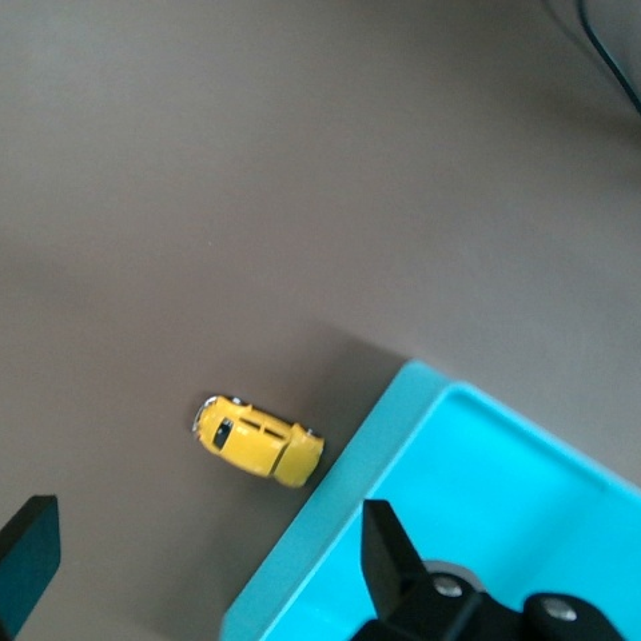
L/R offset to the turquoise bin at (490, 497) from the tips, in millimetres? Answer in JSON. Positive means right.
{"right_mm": 228}

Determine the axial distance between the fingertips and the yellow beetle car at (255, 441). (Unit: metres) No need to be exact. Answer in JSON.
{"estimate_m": 0.24}

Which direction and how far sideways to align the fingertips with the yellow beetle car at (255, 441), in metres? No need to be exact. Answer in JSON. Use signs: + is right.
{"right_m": 0.02}

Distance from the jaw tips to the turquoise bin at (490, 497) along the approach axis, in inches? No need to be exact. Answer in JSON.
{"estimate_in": 11}

